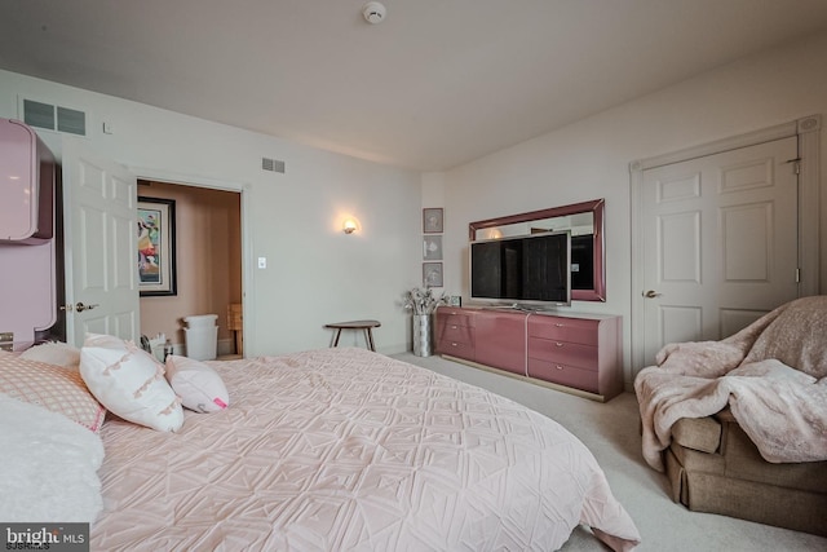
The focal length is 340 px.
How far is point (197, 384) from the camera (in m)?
1.338
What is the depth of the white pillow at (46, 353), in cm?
143.2
